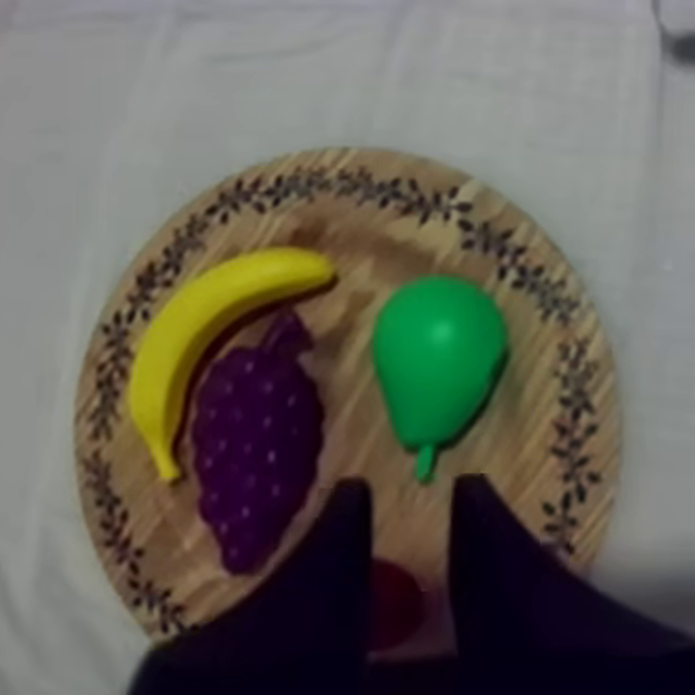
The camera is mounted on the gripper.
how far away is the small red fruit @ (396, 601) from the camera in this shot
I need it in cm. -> Depth: 34 centimeters.
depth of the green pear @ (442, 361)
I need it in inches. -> That's 13 inches.
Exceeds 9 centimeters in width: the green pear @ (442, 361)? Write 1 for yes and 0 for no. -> 0
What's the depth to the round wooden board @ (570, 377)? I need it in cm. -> About 36 centimeters from the camera.
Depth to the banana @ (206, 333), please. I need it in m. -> About 0.40 meters from the camera.
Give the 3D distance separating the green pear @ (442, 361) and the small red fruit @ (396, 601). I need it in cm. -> Looks like 12 centimeters.
